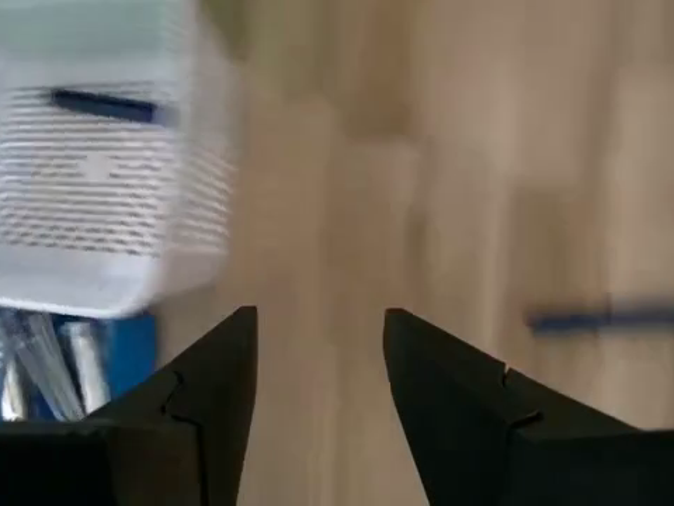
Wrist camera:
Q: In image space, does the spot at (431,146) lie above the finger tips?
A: Yes.
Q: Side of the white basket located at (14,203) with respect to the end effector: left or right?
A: I'm going with left.
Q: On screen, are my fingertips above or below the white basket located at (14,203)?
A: The fingertips appear below the white basket located at (14,203) in the image.
